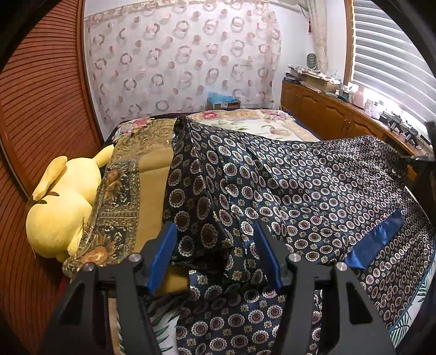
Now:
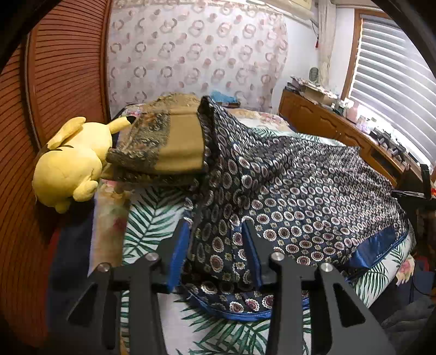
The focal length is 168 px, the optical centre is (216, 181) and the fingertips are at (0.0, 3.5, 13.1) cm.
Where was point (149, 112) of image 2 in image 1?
[113, 168]
